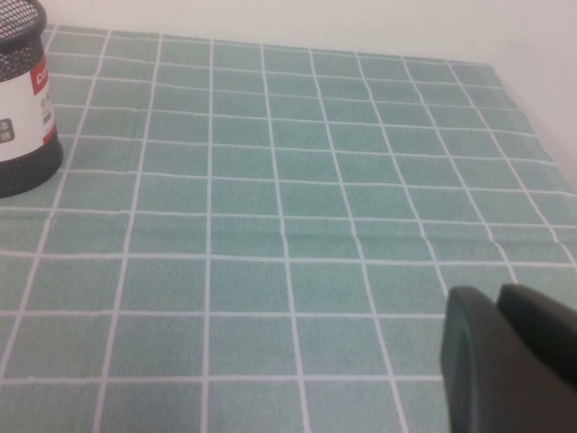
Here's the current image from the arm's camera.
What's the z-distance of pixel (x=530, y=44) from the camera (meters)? Roughly 0.671 metres.
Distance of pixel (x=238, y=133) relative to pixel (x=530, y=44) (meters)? Roughly 0.407 metres.
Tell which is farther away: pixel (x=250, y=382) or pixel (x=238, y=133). Pixel (x=238, y=133).
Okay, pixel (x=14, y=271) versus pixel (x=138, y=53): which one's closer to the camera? Pixel (x=14, y=271).
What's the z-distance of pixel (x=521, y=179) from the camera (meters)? Roughly 0.522 metres.
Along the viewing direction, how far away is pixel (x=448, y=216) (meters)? Roughly 0.459 metres.
